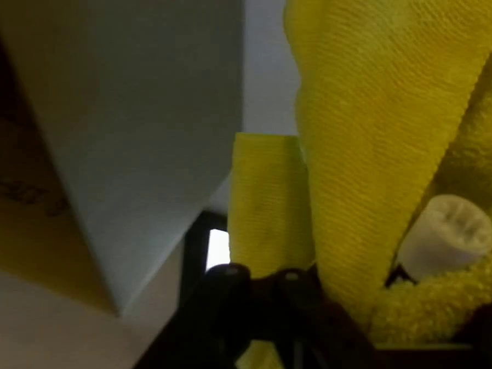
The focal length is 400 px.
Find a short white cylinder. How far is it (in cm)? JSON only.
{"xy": [445, 236], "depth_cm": 11.3}
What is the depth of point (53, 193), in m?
0.440
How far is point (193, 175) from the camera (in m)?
0.385
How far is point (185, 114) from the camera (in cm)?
33.3
